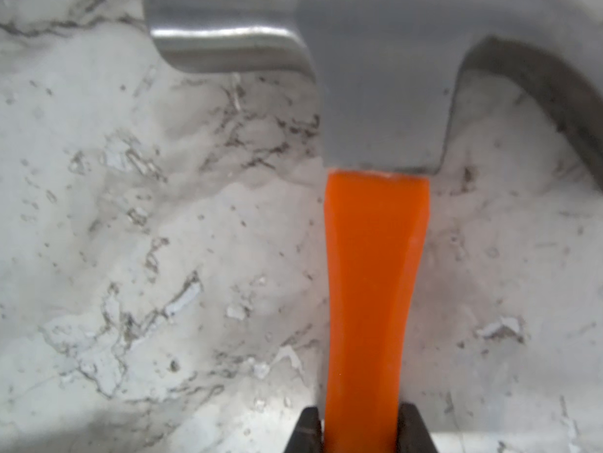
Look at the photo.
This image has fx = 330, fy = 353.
### Camera distance of pixel <170, 299>? Reply in plain English.
Approximately 10.5 centimeters.

### Next, the distance between pixel <307, 326> and pixel <522, 111>. Reply in plain English.
Approximately 7.6 centimeters.

### Of the two, pixel <431, 355> and pixel <45, 152>, which is closest to the camera? Reply in plain English.
I'd say pixel <431, 355>.

### Measure pixel <170, 299> to pixel <480, 294>, straight line. Reply in plain English.
Around 8.9 centimeters.

### how far apart pixel <45, 152> and pixel <431, 355>
Reply in plain English.
It comes to 12.3 centimeters.

### From this vantage point, how far off is pixel <307, 326>? Reply in plain English.
Roughly 9.5 centimeters.

